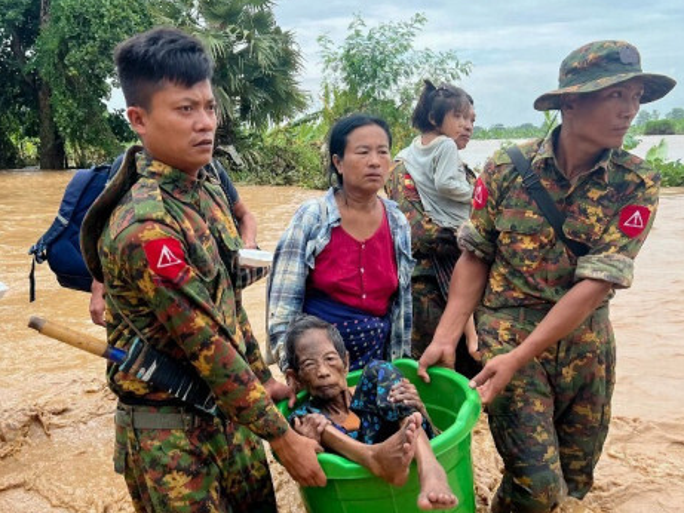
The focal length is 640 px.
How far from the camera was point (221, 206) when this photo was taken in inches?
75.6

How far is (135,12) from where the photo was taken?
18063mm

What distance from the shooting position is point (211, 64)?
173 centimetres

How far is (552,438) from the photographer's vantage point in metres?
2.53

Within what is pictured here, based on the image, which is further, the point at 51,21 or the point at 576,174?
the point at 51,21

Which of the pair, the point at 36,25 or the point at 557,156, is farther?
the point at 36,25

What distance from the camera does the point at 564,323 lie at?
92.1 inches

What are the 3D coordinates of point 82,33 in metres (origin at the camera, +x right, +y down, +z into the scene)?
(-7.42, -6.38, 17.95)

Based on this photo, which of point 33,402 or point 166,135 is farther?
point 33,402

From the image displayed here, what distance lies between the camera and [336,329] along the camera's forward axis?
8.40ft

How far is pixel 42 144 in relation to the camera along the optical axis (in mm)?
21088

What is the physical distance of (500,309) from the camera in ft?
8.69

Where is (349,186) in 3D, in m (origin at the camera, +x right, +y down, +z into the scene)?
(0.03, -0.31, 2.84)

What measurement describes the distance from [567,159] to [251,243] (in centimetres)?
140

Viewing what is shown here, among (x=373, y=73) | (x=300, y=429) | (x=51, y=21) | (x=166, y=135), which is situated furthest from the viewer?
(x=51, y=21)

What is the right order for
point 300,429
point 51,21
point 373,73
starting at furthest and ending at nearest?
point 51,21
point 373,73
point 300,429

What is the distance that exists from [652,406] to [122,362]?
3561 millimetres

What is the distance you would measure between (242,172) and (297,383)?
53.0ft

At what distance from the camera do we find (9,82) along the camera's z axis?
68.3 ft

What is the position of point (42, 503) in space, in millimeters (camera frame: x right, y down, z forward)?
(-1407, 1161, 2933)

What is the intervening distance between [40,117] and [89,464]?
68.4ft

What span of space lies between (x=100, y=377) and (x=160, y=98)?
321 cm

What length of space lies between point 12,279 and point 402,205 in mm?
5183
